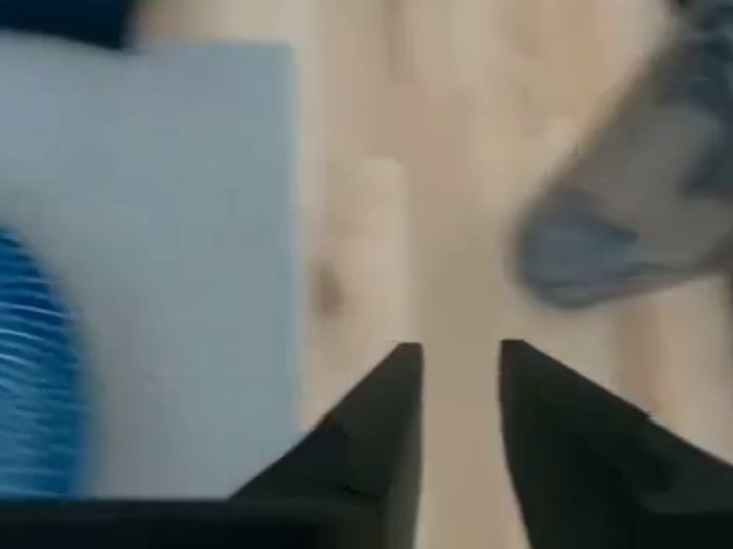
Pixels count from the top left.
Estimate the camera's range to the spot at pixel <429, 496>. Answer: around 27.0 centimeters
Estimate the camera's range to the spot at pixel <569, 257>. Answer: around 27.2 centimeters
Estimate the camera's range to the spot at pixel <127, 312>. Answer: around 27.1 centimeters
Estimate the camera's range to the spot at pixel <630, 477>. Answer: around 6.0 centimeters
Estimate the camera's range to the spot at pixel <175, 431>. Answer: around 26.1 centimeters
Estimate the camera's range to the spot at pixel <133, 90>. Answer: around 30.0 centimeters
